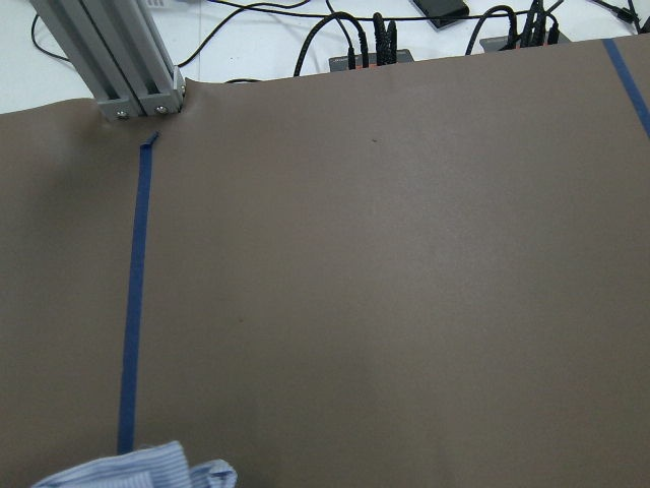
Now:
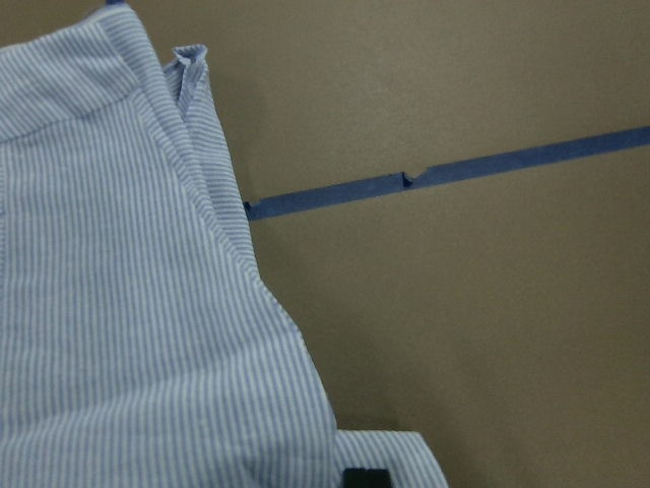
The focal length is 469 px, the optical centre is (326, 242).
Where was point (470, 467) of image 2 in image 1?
out of view
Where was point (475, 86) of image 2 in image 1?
out of view
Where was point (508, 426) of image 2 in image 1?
out of view
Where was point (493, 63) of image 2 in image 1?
out of view
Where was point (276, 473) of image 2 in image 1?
out of view
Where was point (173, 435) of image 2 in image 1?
out of view
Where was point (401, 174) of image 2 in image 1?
out of view
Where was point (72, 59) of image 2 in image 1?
out of view
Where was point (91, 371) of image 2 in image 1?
out of view
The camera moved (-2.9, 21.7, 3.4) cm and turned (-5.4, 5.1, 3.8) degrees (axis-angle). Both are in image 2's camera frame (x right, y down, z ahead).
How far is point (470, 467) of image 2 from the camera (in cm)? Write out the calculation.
Match in image 1: out of view, so can't triangulate
Depth ≈ 17.5 cm
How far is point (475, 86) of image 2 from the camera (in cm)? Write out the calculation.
Match in image 1: out of view, so can't triangulate
Depth ≈ 23.9 cm
